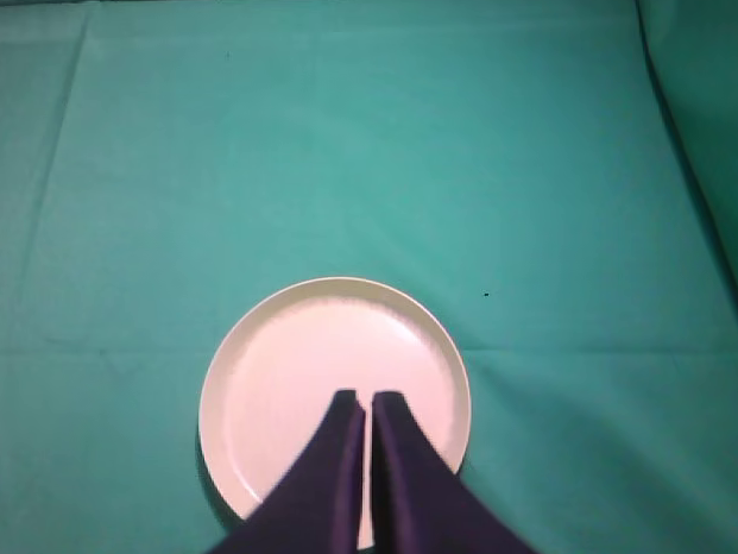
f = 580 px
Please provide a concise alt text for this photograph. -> A robot gripper is positioned above a pale round dish on a green cloth.
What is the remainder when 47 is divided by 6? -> The remainder is 5, because 6 multiplied by 7 is 42.
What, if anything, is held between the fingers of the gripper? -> Nothing visible
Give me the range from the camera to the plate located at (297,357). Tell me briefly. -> Estimated at 440mm.
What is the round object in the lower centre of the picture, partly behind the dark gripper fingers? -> A pale plate or shallow dish
